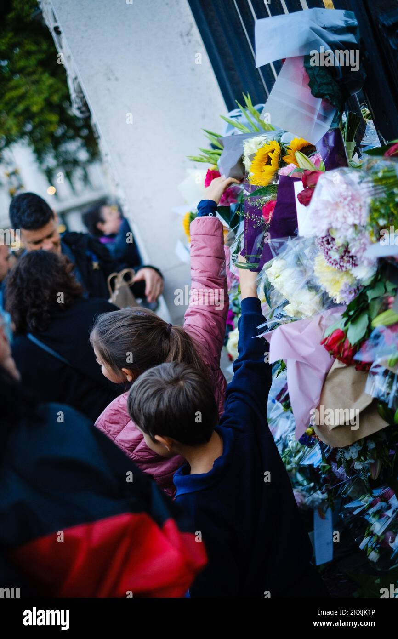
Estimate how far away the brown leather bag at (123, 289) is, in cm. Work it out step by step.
Edges: (123, 269), (130, 307)
Physical span: about 24.6 cm
Span in the image = sqrt((130 - 123)^2 + (307 - 269)^2) = 39 px
Focal length: about 550 px
Distance from the camera = focal length * physical span / span in the image = 550 * 24.6 / 39 = 346.9 cm
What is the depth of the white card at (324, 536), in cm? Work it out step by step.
Edges: (319, 510), (319, 565)
Physical span: about 24.6 cm
Span in the image = 565 - 510 = 55 px
Distance from the camera = focal length * physical span / span in the image = 550 * 24.6 / 55 = 246.0 cm
